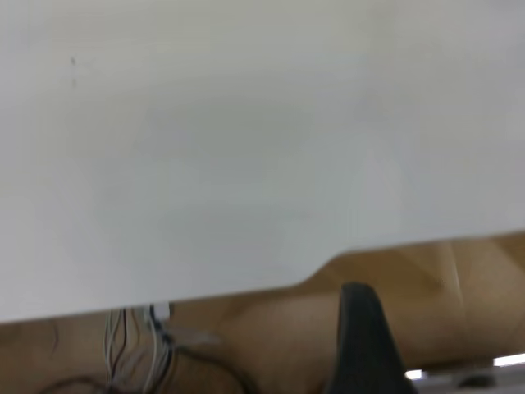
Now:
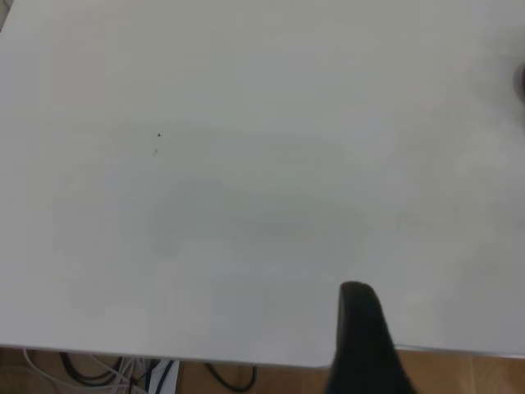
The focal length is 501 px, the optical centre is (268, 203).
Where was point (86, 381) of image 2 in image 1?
hidden
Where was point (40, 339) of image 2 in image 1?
out of view
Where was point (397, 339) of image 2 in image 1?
[366, 244]
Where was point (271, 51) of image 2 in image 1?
out of view
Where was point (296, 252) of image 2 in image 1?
[251, 175]
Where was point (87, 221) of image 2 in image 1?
[18, 182]
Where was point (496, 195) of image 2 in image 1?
[451, 72]
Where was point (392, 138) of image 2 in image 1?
[334, 26]
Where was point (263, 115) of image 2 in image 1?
[187, 23]
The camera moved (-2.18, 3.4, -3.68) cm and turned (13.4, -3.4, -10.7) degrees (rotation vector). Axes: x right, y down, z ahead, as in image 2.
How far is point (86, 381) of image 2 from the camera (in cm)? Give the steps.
Match in image 1: hidden, so can't triangulate
Depth by eye ≈ 147.8 cm
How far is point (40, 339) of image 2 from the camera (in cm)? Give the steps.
Match in image 1: out of view, so can't triangulate
Depth by eye ≈ 47.2 cm
